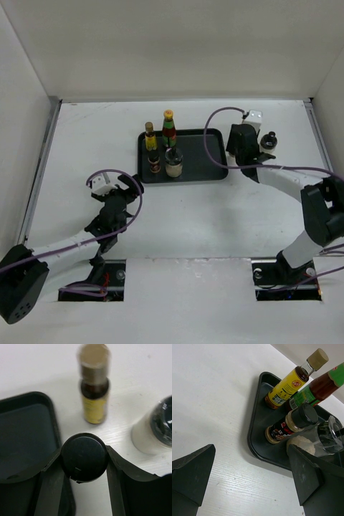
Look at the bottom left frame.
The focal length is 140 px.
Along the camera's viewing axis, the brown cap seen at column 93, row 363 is 11.7 cm out.
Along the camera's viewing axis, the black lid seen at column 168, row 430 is 14.2 cm out.
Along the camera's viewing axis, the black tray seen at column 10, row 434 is 27.0 cm out.
